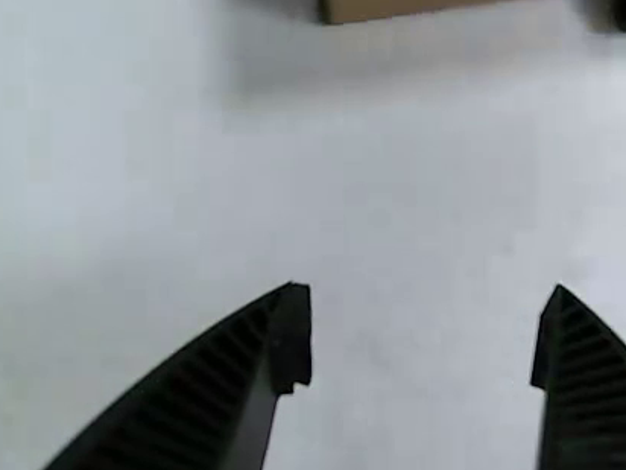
the table located at <85, 148> depth estimate (centimetres): 21
estimated 3D distance, the table located at <85, 148> to point <455, 76> (centimetres): 11
point <66, 314> observed depth (centimetres): 20
